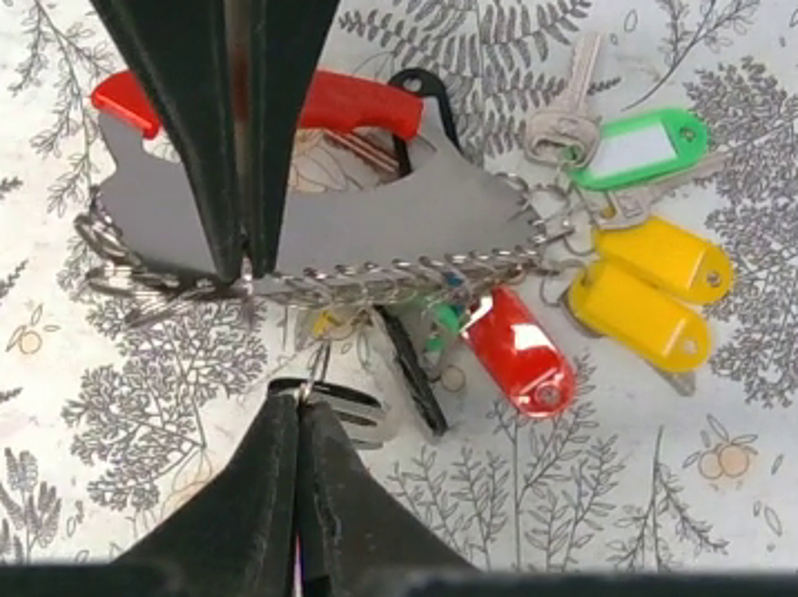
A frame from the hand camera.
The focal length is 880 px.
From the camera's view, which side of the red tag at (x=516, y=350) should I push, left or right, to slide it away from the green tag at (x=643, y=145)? right
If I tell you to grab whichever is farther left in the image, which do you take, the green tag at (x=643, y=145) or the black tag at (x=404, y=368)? the black tag
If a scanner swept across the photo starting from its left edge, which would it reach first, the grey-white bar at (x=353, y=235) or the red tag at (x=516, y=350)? the grey-white bar
